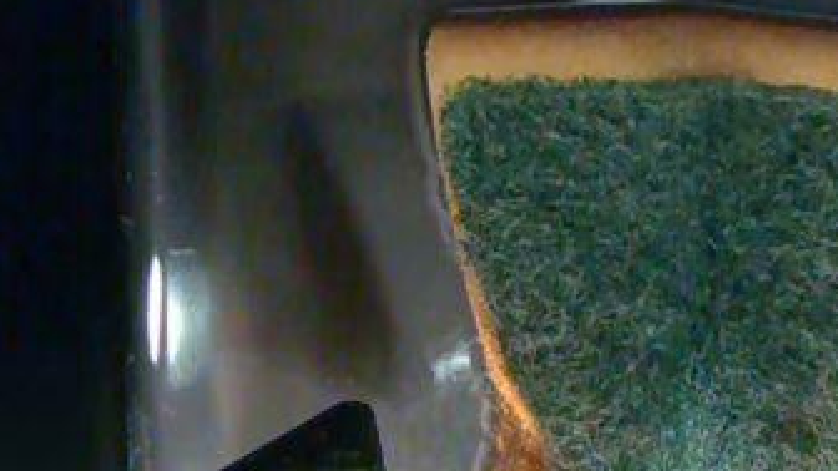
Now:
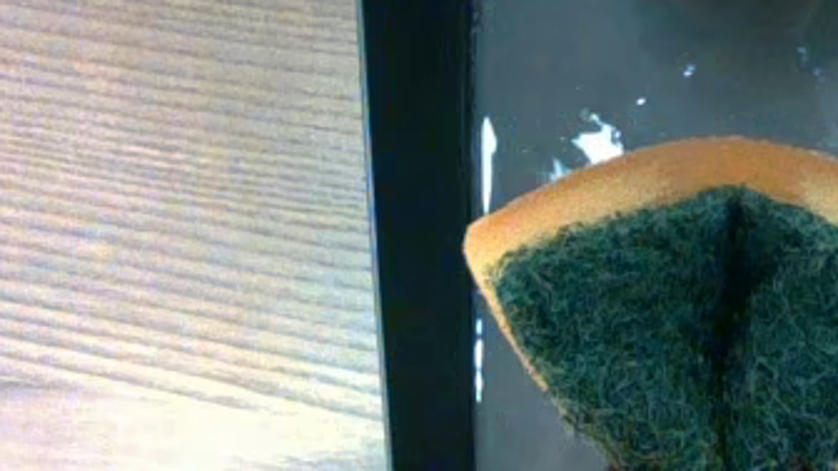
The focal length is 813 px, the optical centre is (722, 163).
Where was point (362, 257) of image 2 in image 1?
out of view
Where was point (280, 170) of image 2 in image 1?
out of view
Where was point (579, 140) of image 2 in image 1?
hidden
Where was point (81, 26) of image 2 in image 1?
out of view
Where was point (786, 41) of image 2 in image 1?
hidden
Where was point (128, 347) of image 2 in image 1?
out of view
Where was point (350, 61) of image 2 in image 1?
out of view
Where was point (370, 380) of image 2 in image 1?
out of view
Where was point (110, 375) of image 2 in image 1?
out of view
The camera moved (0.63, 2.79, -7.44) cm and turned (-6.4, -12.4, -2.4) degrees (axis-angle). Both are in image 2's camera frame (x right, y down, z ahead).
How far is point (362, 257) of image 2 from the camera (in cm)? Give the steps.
Same point in image 1: out of view, so can't triangulate
Estimated depth ≈ 21.1 cm
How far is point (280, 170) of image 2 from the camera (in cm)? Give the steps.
Same point in image 1: out of view, so can't triangulate
Estimated depth ≈ 20.2 cm
